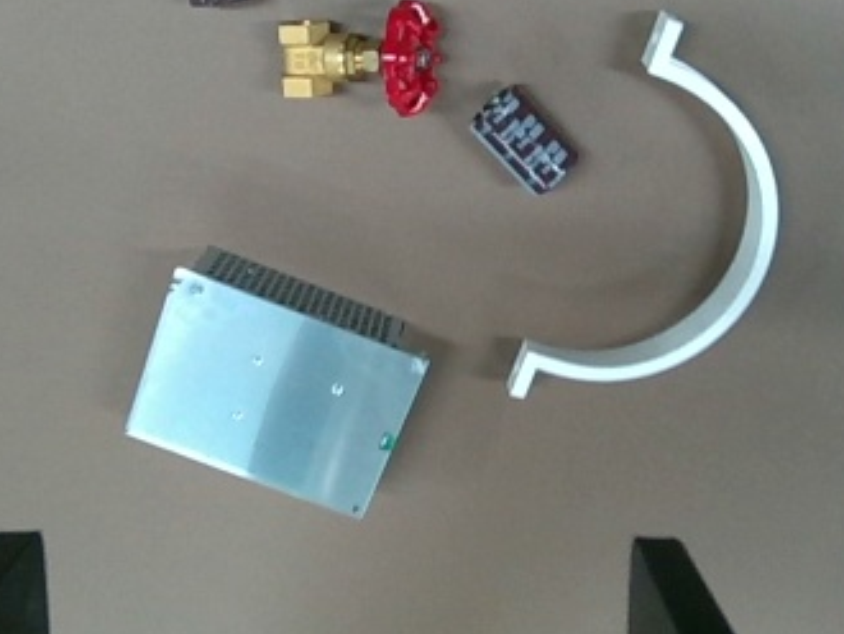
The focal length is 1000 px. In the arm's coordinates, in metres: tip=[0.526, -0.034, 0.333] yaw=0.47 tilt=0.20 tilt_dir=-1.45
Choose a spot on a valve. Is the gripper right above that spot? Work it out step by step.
Valve: pixel (326, 57)
Where the gripper would land: (424, 157)
Gap right in the image ≈ -0.043 m
Gap up in the image ≈ 0.052 m
Image right, in the arm's axes = (cos(yaw), sin(yaw)) = (cos(0.47), sin(0.47)) = (0.892, 0.453)
Image up, in the arm's axes = (-sin(yaw), cos(yaw)) = (-0.453, 0.892)
Move = gap right × image right + gap up × image up = -0.043 × (0.892, 0.453) + 0.052 × (-0.453, 0.892) = (-0.062, 0.027) m
Target = tip + move = (0.526, -0.034) + (-0.062, 0.027) = (0.464, -0.007) m
Distance to move = √((-0.062)² + 0.027²) = 0.068 m
Lined up (within 0.02 m)? 0.068 ≥ 0.02, so no
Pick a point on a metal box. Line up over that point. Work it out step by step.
Metal box: pixel (280, 382)
Where the gripper would land: (424, 157)
Gap right in the image ≈ -0.071 m
Gap up in the image ≈ -0.106 m
Image right, in the arm's axes = (cos(yaw), sin(yaw)) = (cos(0.47), sin(0.47)) = (0.892, 0.453)
Image up, in the arm's axes = (-sin(yaw), cos(yaw)) = (-0.453, 0.892)
Move = gap right × image right + gap up × image up = -0.071 × (0.892, 0.453) + (-0.106) × (-0.453, 0.892) = (-0.015, -0.127) m
Target = tip + move = (0.526, -0.034) + (-0.015, -0.127) = (0.511, -0.161) m
Distance to move = √((-0.015)² + (-0.127)²) = 0.128 m
Lined up to begin with (within 0.02 m)? 0.128 ≥ 0.02, so no
